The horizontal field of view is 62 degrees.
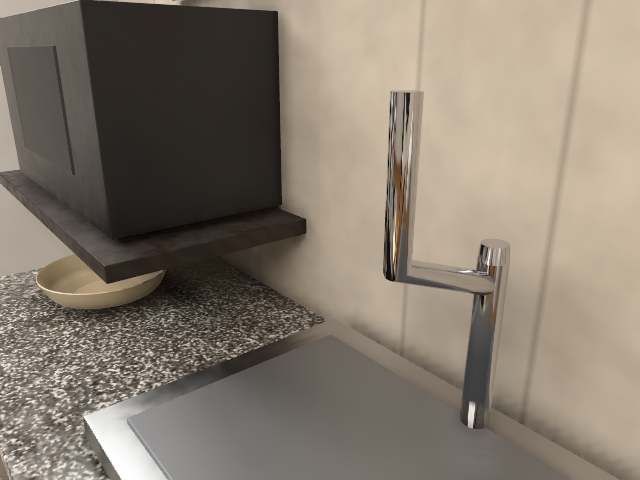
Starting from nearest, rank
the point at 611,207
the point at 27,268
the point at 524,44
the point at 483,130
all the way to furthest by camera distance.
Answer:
the point at 611,207, the point at 524,44, the point at 483,130, the point at 27,268

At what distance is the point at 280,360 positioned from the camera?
79.9 cm

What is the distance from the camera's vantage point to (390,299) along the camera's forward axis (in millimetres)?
879

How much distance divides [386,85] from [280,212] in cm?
36.6

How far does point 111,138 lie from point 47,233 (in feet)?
3.349

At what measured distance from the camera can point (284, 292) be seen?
44.61 inches

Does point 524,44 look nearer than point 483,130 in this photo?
Yes

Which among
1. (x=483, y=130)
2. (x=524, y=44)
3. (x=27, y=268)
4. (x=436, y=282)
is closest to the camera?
(x=436, y=282)

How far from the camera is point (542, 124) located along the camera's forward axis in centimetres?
61.5

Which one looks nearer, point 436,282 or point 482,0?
point 436,282

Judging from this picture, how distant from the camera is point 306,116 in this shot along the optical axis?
95.0cm

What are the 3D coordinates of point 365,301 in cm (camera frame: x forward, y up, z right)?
(93.0, -10.8, 8.0)

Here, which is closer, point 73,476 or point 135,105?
point 73,476

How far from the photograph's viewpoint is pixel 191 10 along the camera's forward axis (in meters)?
0.852

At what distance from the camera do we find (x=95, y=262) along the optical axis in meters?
0.823

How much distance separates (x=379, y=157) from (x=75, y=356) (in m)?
0.611

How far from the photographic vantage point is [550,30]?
0.586 meters

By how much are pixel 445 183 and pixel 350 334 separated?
0.306 metres

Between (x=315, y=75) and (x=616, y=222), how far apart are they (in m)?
0.537

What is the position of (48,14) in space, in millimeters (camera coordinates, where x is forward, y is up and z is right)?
(880, 373, -449)

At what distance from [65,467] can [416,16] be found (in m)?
0.741

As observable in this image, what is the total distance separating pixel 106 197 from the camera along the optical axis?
84.5 cm

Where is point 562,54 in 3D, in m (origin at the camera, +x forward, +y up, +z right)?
(0.581, 0.203, 0.265)
